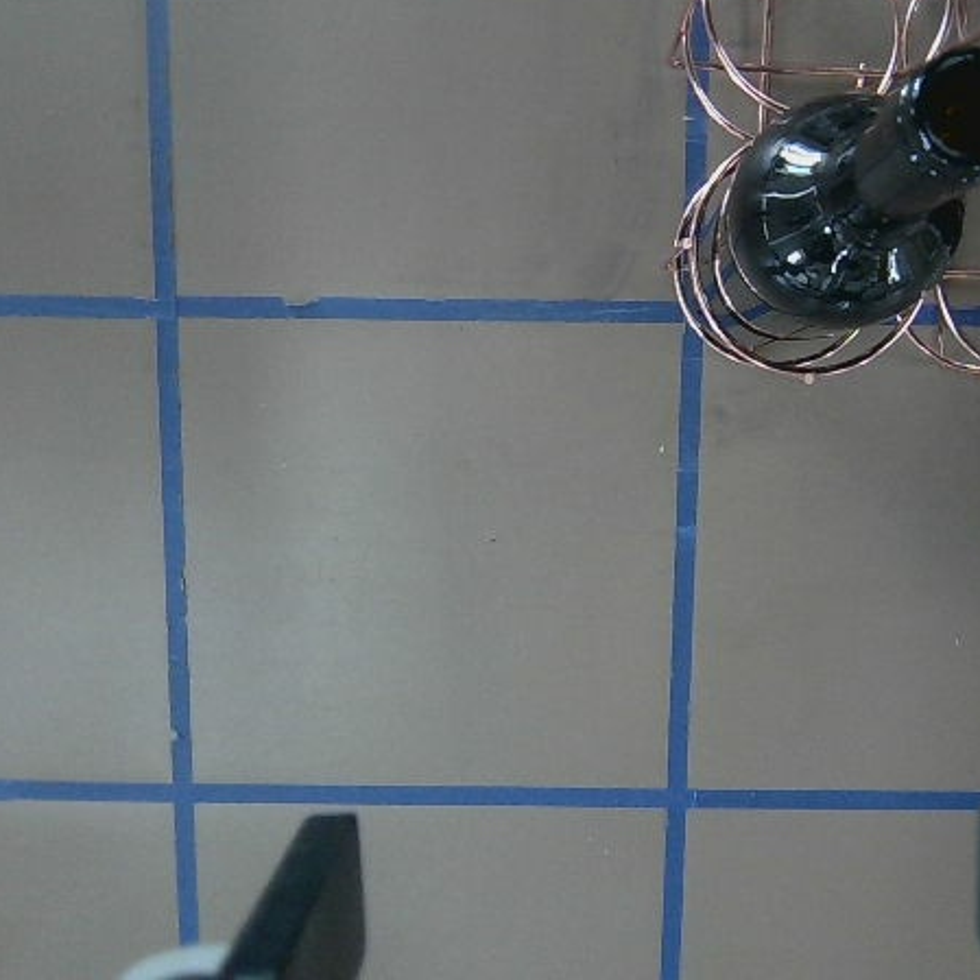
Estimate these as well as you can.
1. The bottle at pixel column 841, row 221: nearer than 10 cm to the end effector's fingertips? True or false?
false
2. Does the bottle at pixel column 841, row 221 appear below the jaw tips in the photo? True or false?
false
